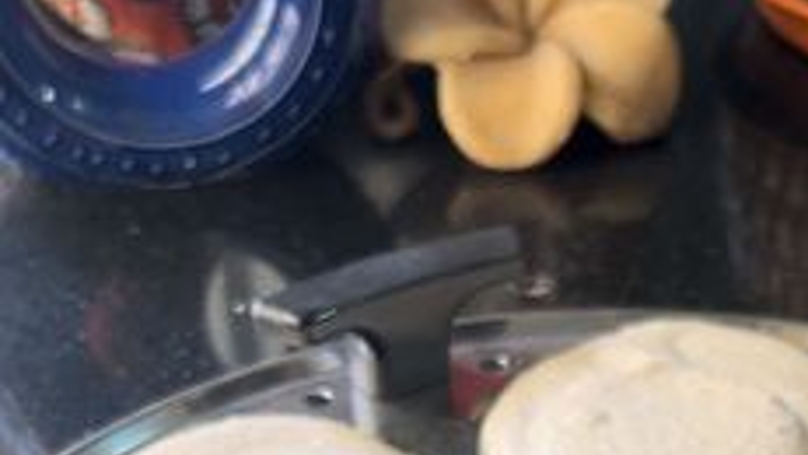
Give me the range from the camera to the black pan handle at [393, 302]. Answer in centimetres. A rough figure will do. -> 78 centimetres from the camera.
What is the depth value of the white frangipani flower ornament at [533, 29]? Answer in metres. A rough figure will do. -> 0.88 metres.
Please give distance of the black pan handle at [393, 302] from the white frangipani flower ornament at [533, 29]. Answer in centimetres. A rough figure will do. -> My estimate is 14 centimetres.
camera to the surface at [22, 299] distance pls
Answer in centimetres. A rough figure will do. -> Estimated at 85 centimetres.
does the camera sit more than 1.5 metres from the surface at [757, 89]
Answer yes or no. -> No.
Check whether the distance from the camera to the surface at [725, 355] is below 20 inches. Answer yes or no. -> No.
